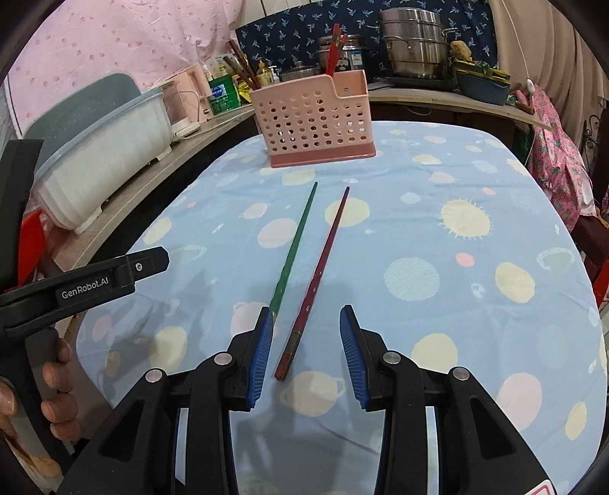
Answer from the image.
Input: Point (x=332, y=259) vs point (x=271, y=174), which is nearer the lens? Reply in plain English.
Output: Point (x=332, y=259) is closer to the camera.
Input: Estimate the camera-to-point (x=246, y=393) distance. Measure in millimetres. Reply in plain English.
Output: I'd say 65 millimetres.
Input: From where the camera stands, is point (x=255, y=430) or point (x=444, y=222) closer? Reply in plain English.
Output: That's point (x=255, y=430).
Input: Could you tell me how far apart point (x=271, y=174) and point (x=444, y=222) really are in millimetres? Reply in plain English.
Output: 279 millimetres
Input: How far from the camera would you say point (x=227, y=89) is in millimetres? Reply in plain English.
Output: 733 millimetres from the camera.
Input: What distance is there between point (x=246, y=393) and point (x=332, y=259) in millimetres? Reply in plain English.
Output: Estimated: 167 millimetres.
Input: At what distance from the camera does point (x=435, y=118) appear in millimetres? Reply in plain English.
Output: About 648 millimetres from the camera.
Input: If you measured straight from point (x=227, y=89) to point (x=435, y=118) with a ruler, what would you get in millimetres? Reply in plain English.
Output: About 801 millimetres.
